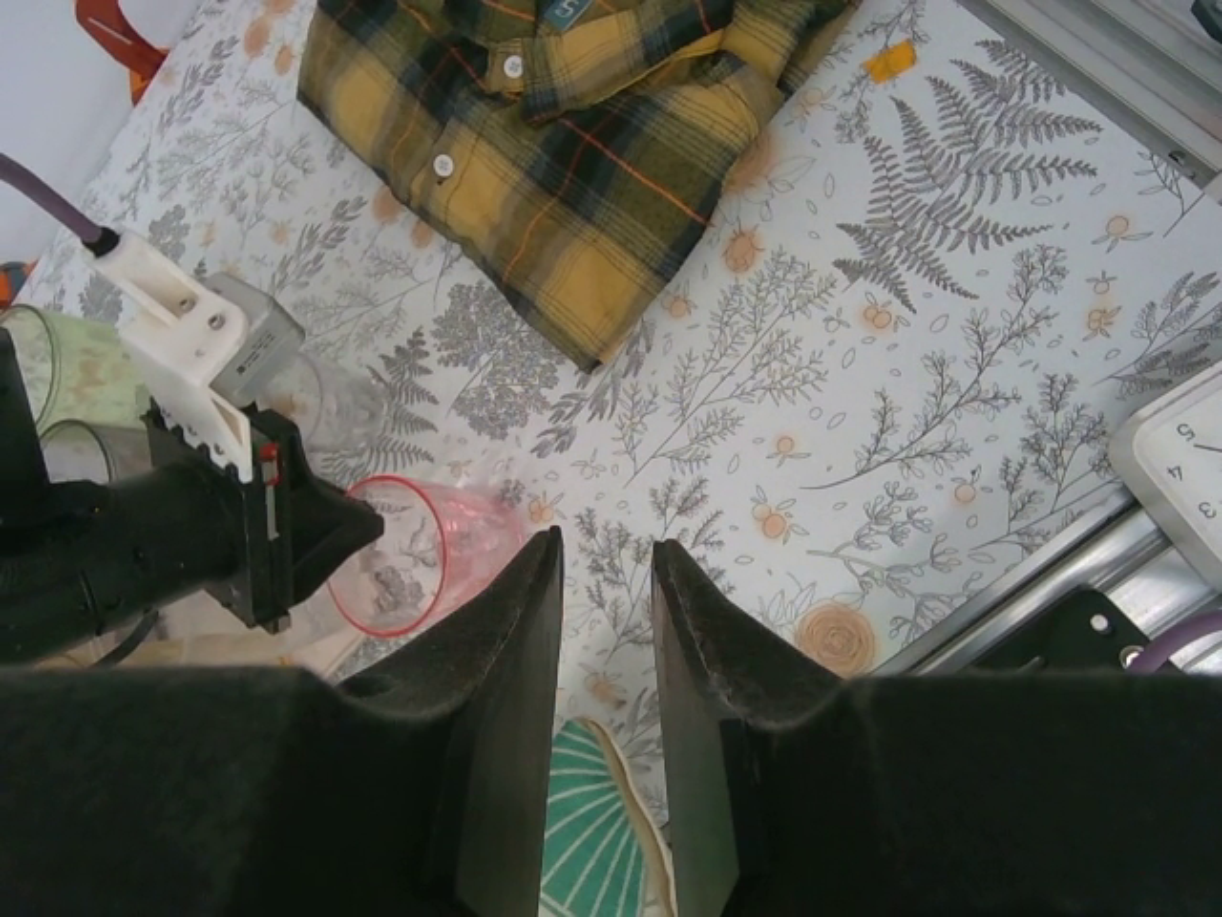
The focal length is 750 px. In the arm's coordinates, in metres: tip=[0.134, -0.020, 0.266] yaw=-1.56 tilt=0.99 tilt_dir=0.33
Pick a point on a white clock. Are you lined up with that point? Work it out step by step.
White clock: at (1165, 453)
Going straight down, the gripper lands at: (833, 518)
Gap right in the image ≈ 0.135 m
Gap up in the image ≈ 0.030 m
Image right, in the arm's axes = (cos(yaw), sin(yaw)) = (cos(-1.56), sin(-1.56)) = (0.011, -1.000)
Image up, in the arm's axes = (-sin(yaw), cos(yaw)) = (1.000, 0.011)
Move = gap right × image right + gap up × image up = 0.135 × (0.011, -1.000) + 0.030 × (1.000, 0.011) = (0.031, -0.135) m
Goal = tip + move = (0.134, -0.020) + (0.031, -0.135) = (0.165, -0.155) m
Length of the move = √(0.031² + (-0.135)²) = 0.139 m
Lined up (within 0.02 m)? 0.139 ≥ 0.02, so no
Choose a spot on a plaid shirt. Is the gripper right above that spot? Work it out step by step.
Plaid shirt: at (569, 151)
Going straight down, the gripper lands at: (833, 518)
Gap right in the image ≈ -0.134 m
Gap up in the image ≈ 0.200 m
Image right, in the arm's axes = (cos(yaw), sin(yaw)) = (cos(-1.56), sin(-1.56)) = (0.011, -1.000)
Image up, in the arm's axes = (-sin(yaw), cos(yaw)) = (1.000, 0.011)
Move = gap right × image right + gap up × image up = -0.134 × (0.011, -1.000) + 0.200 × (1.000, 0.011) = (0.199, 0.136) m
Goal = tip + move = (0.134, -0.020) + (0.199, 0.136) = (0.333, 0.116) m
Length of the move = √(0.199² + 0.136²) = 0.241 m
Lined up (within 0.02 m)? 0.241 ≥ 0.02, so no
